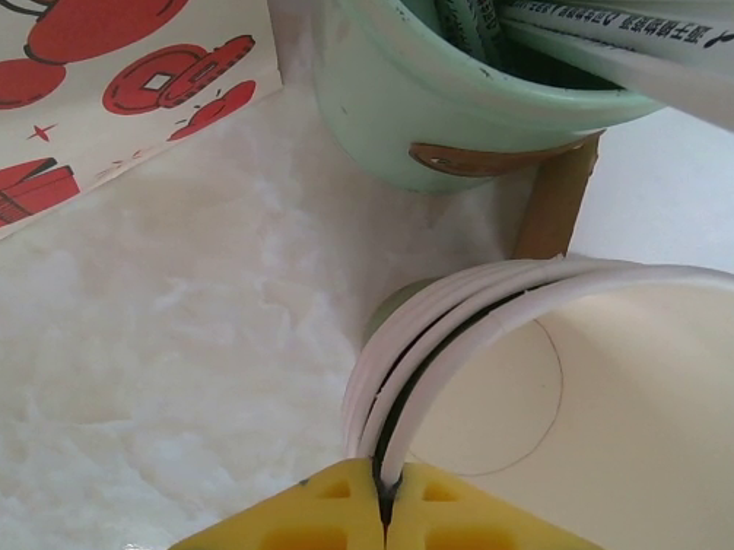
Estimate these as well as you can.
- depth to the nested rims at (582, 288) (centimetres): 8.4
- which farther the point at (13, 310) or the point at (425, 531): point at (13, 310)
- depth at the point at (56, 359) (centimetres): 24.9
- the nested rims at (582, 288) to the point at (56, 359) dist (centimetres): 23.6
- estimated depth of the point at (317, 323) (centimetres): 25.6
- distance from camera to the point at (95, 326) (centimetres): 25.0
- distance from camera to the point at (97, 439) (centimetres): 25.1
- distance camera to the point at (294, 67) (centimetres): 25.1
